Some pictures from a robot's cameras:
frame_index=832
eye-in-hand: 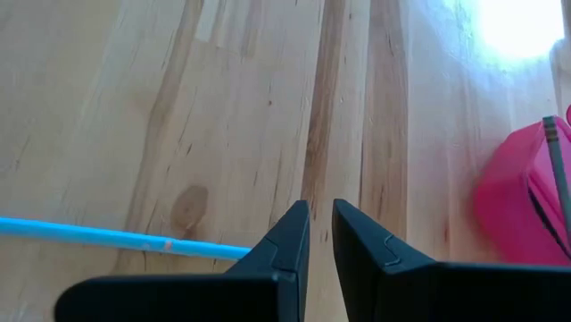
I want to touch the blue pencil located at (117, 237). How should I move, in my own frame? Left 9.6 cm; down 2.9 cm; forward 2.5 cm.
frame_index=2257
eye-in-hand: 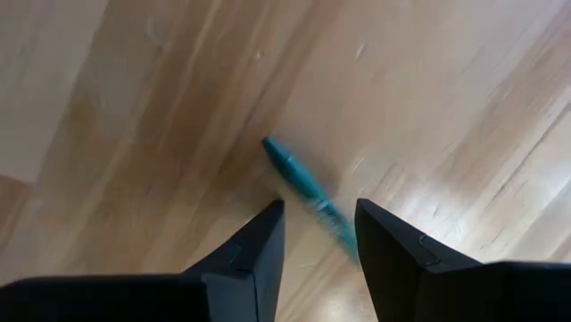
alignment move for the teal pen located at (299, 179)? Left 0.7 cm; up 1.2 cm.
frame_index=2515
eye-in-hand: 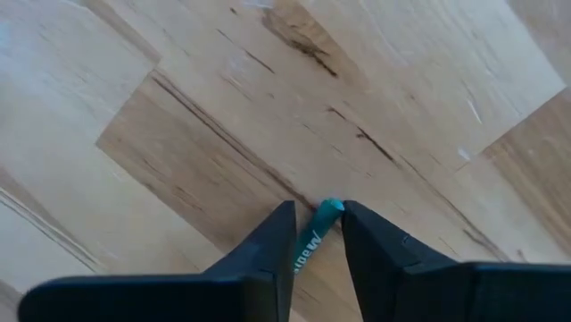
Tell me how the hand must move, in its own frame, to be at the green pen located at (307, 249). Left 0.4 cm; down 1.2 cm; back 0.7 cm.
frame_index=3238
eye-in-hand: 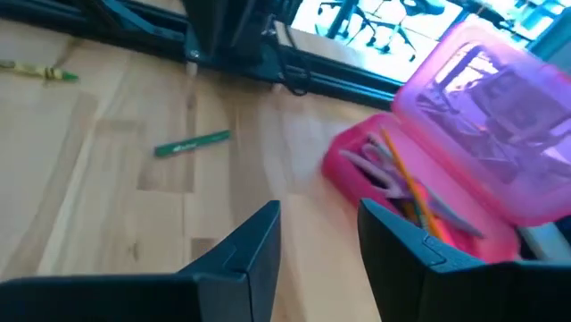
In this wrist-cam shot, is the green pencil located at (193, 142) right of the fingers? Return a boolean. False
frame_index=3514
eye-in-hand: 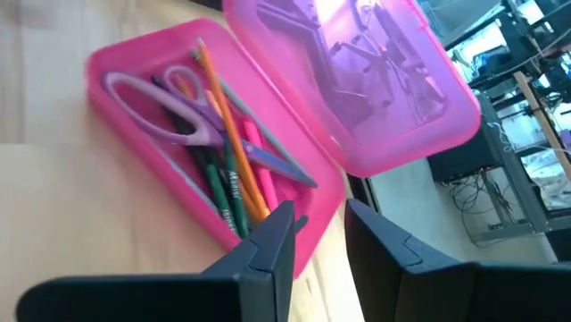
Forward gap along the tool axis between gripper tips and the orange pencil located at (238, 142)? 13.6 cm.
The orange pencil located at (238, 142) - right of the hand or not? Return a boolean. False
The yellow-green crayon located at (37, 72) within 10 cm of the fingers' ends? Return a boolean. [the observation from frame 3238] False
